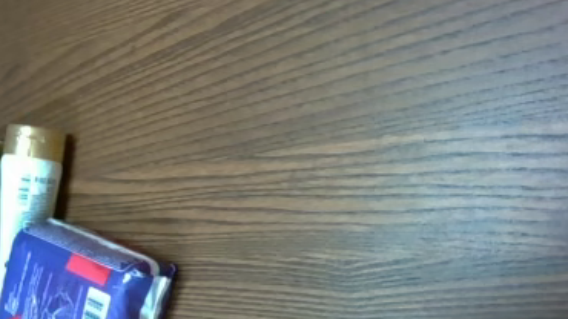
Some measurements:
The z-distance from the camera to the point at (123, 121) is 39.0 cm.
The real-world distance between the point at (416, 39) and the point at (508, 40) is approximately 4.8 cm.
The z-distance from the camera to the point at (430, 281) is 28.8 cm.
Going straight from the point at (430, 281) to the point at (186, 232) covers 16.7 cm.
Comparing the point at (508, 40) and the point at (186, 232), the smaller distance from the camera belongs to the point at (508, 40).
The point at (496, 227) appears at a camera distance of 27.9 cm.
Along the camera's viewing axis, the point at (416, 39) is 31.0 cm out.
